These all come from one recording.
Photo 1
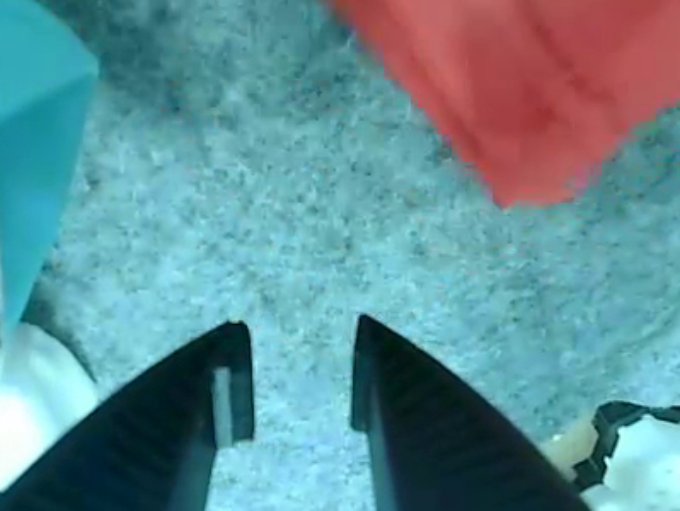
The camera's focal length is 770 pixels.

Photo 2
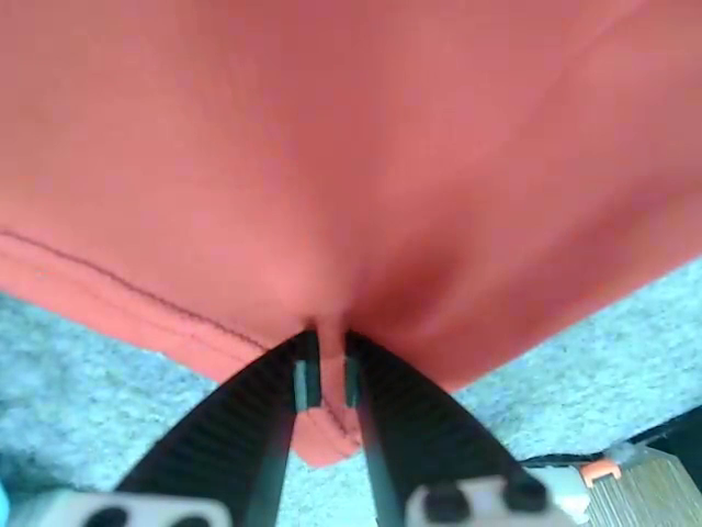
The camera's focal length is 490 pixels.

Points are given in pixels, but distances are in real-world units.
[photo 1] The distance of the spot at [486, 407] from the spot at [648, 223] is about 9.5 centimeters.
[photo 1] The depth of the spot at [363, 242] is 16.5 centimeters.
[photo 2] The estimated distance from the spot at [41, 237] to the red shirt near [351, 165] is 6.3 centimeters.
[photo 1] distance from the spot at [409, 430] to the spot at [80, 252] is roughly 7.7 centimeters
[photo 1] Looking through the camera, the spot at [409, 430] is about 10.5 centimeters away.
